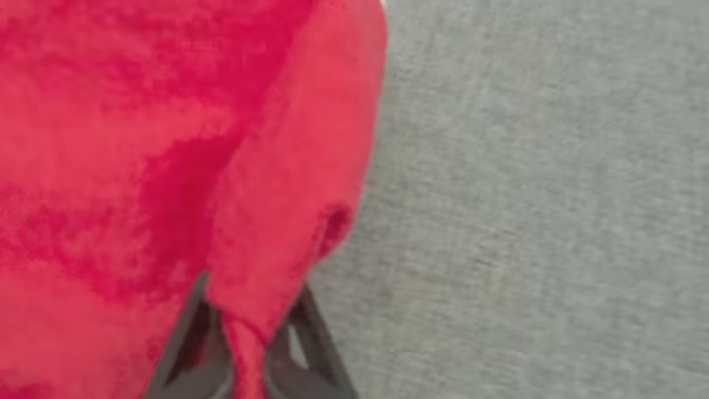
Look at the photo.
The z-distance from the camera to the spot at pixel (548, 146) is 0.168 metres.
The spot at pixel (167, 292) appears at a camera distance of 0.124 metres.
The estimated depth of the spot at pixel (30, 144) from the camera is 0.127 metres.
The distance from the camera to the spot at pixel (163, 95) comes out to 0.135 metres.
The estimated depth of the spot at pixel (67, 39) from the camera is 0.133 metres.
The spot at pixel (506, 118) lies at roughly 0.170 metres from the camera.
